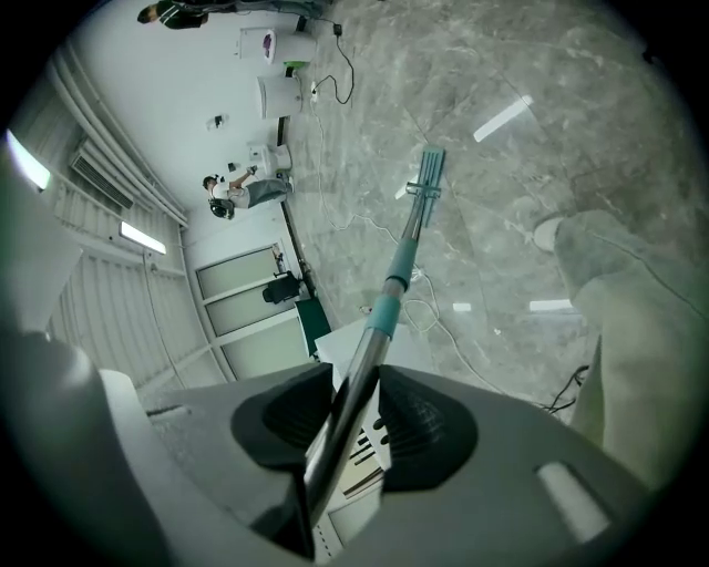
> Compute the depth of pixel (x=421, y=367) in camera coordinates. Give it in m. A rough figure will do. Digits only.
1.1
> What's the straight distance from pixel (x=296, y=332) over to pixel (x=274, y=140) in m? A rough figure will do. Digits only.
4.1
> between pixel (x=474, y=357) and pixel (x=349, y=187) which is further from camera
pixel (x=349, y=187)
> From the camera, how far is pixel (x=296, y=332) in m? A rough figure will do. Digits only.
3.9
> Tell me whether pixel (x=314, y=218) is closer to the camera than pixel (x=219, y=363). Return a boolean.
true
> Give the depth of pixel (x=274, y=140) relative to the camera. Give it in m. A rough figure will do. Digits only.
2.3
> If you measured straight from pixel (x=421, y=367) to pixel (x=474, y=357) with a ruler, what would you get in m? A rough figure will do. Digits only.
0.5
